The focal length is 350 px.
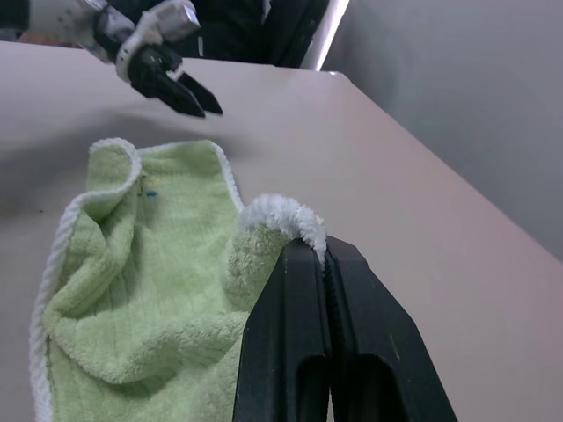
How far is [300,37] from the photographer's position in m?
0.88

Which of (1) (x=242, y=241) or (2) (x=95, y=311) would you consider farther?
(2) (x=95, y=311)

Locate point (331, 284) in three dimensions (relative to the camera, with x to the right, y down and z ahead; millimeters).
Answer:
(12, 15, 72)

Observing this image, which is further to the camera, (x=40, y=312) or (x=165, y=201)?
(x=165, y=201)

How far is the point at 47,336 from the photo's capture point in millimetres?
204

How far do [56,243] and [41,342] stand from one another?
0.203ft

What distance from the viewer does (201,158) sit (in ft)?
1.33

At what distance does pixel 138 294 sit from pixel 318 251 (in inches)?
7.94

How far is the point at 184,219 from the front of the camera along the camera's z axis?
33.8cm

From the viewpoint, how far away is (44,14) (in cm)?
34.0

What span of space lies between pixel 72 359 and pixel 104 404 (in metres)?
0.03

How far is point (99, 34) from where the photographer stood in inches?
14.83

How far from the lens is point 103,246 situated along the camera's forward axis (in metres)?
0.24

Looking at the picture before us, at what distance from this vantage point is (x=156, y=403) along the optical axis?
0.621ft

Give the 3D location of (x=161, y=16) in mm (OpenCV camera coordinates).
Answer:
(-122, -208, 364)

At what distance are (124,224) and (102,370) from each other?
12.4 centimetres

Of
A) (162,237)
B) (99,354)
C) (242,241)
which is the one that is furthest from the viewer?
(162,237)

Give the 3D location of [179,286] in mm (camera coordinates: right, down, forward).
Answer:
(-76, 59, 271)

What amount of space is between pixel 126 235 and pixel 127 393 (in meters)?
0.12

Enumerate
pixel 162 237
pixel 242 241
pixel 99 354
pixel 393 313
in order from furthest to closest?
pixel 162 237 > pixel 99 354 > pixel 242 241 > pixel 393 313

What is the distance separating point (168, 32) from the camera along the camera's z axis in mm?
373

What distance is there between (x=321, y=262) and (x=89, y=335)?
0.611 ft

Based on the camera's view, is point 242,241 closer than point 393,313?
No
